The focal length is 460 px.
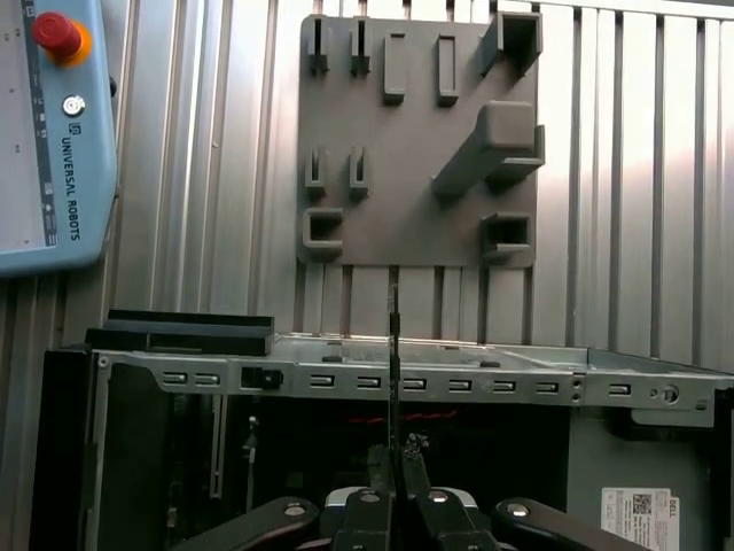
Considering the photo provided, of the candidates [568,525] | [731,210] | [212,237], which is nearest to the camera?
[568,525]

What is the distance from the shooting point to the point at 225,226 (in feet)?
1.259

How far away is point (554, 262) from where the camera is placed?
15.67 inches

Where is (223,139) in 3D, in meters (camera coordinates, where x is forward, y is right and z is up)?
(0.388, -0.122, 0.122)

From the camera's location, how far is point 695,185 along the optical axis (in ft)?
1.343

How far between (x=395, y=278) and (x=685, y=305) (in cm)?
26.2

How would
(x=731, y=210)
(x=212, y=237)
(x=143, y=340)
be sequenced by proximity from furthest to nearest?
(x=731, y=210) → (x=212, y=237) → (x=143, y=340)

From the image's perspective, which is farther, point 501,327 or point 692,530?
point 501,327

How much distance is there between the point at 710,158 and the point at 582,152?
12.2 cm

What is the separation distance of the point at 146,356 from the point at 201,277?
0.177 meters

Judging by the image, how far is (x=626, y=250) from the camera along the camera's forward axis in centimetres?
40.2

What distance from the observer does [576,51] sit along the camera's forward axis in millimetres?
412

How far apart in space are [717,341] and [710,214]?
0.115m

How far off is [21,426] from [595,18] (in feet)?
2.006

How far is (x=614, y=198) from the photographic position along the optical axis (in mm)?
404

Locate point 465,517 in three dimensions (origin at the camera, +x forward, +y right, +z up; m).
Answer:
(0.106, 0.023, -0.055)

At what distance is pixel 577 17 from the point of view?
1.369 feet

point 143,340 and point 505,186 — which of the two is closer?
point 143,340

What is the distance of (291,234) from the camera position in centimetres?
38.6

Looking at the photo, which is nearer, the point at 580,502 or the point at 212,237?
the point at 580,502

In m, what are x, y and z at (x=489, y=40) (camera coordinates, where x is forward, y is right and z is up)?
(0.382, 0.105, 0.204)

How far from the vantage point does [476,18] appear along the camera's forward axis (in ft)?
1.338

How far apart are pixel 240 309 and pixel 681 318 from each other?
0.388 m
